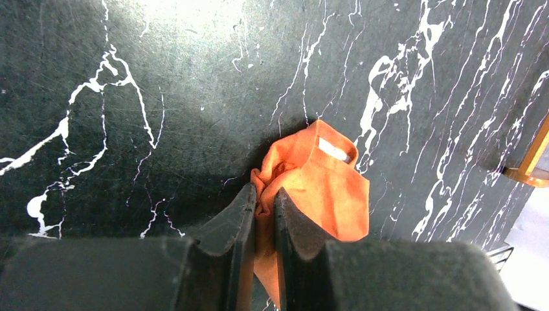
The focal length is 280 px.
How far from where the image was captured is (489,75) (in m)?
0.254

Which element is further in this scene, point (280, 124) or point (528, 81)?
point (528, 81)

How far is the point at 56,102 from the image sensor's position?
0.096m

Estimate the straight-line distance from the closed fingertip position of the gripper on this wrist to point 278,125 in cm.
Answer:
3.6

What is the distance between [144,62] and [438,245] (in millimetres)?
110

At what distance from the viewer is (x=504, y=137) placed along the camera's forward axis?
33.0 centimetres

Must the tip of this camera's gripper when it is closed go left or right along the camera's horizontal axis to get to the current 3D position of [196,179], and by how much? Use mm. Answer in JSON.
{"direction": "left", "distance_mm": 33}

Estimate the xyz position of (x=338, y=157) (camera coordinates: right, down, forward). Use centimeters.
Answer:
(4.2, -0.1, 17.1)

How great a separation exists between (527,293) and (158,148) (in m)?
0.758

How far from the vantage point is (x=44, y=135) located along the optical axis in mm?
98

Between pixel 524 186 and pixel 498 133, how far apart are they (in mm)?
238

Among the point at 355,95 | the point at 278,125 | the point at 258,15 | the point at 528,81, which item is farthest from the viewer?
the point at 528,81

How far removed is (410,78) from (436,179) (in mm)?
129

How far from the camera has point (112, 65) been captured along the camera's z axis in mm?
101

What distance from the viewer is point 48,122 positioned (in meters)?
0.097

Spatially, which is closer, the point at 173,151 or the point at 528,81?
the point at 173,151

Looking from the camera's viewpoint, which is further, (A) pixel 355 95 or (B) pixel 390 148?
(B) pixel 390 148

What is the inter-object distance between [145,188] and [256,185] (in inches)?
2.02

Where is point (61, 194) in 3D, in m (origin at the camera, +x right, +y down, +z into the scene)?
(-0.081, 0.014, 0.107)

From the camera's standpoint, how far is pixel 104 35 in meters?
0.096

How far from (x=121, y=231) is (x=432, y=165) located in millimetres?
261

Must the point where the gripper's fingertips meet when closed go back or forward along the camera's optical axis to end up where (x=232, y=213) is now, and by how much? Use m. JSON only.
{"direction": "back", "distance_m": 0.048}

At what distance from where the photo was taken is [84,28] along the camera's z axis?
0.093 m

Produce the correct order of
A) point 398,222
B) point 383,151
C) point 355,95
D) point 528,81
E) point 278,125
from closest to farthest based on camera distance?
point 278,125
point 355,95
point 383,151
point 398,222
point 528,81

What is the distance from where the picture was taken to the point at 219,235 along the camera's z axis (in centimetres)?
8.1

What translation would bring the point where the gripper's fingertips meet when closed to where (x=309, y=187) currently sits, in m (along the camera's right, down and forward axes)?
(0.025, -0.001, 0.008)

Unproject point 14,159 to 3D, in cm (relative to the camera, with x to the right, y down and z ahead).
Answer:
(-8.8, 0.0, 9.6)
